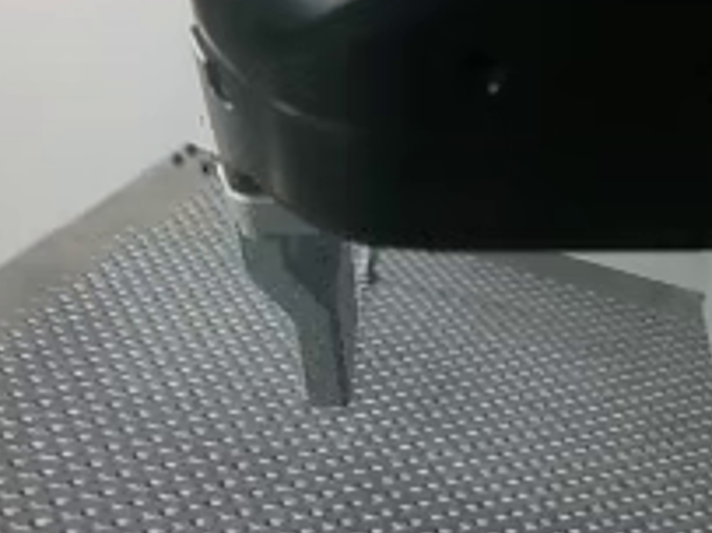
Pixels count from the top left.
<question>The surface at x=517, y=282 — depth?
(A) 795 centimeters
(B) 197 centimeters
(C) 395 centimeters
(D) 98 centimeters</question>
<answer>D</answer>
<question>How far is the surface at x=264, y=482 from me, looking through this camera?
(A) 69 centimeters
(B) 134 centimeters
(C) 35 centimeters</question>
<answer>A</answer>
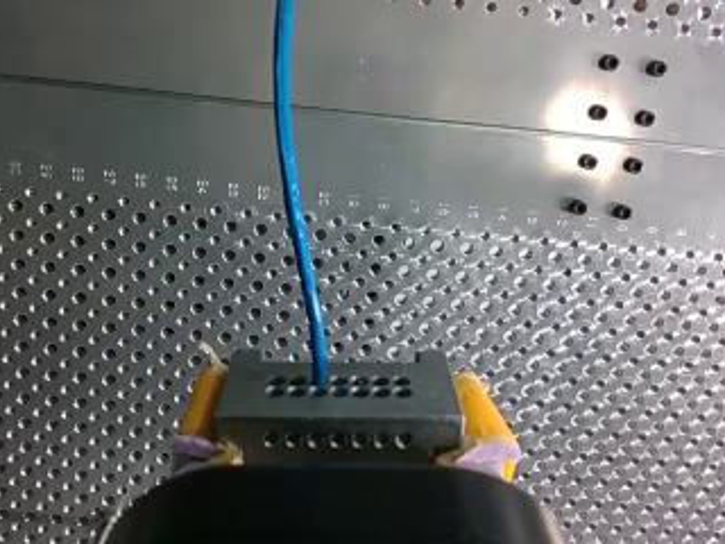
<question>The surface at x=470, y=239 — depth?
(A) 218 centimeters
(B) 21 centimeters
(C) 46 centimeters
(D) 100 centimeters</question>
<answer>C</answer>
<question>How far is the surface at x=10, y=148 from me, looking through this camera?
(A) 87 centimeters
(B) 359 centimeters
(C) 43 centimeters
(D) 177 centimeters</question>
<answer>C</answer>
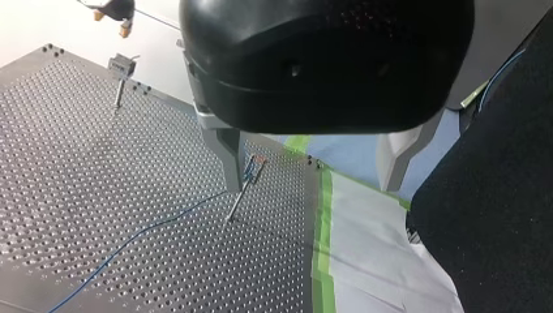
<question>The surface at x=282, y=258 — depth?
(A) 24 centimeters
(B) 81 centimeters
(C) 150 centimeters
(D) 44 centimeters</question>
<answer>B</answer>
<question>How far is the surface at x=325, y=298 from me, looking through this camera?
(A) 149 centimeters
(B) 285 centimeters
(C) 545 centimeters
(D) 78 centimeters</question>
<answer>D</answer>
